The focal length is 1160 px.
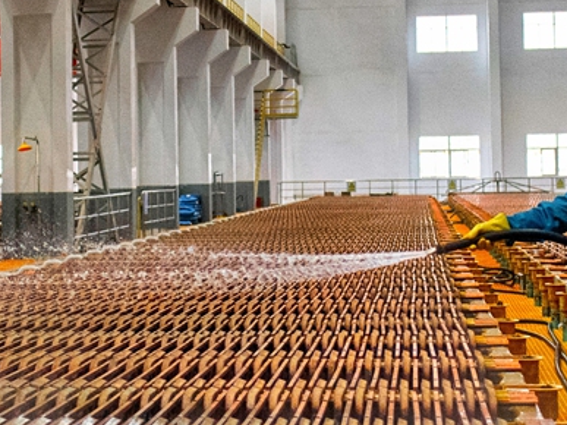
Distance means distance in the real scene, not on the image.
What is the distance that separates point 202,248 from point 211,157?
62.7 ft

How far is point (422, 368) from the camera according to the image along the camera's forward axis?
5122 mm

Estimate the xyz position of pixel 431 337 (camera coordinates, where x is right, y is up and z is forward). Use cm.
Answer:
(73, -62, 588)

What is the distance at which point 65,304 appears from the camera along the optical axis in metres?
7.70

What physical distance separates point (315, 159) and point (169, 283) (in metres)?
35.3

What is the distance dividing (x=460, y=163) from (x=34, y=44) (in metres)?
27.5

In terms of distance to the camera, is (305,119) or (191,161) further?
(305,119)

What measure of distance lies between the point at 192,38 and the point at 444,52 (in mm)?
16695

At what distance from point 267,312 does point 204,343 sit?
1.06 m

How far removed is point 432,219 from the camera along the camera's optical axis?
19490 mm

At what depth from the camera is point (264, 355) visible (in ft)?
18.1

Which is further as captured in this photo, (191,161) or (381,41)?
(381,41)

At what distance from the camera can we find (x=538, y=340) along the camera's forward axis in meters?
9.91

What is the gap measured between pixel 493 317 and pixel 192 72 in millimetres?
23429

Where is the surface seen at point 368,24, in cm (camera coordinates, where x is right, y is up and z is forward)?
(322, 720, 4391)

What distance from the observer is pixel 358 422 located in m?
4.16

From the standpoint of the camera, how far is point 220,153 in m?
33.2

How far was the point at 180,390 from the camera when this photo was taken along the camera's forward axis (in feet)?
15.6

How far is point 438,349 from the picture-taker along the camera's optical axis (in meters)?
5.60

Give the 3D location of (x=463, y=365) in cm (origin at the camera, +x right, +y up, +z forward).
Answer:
(77, -66, 510)
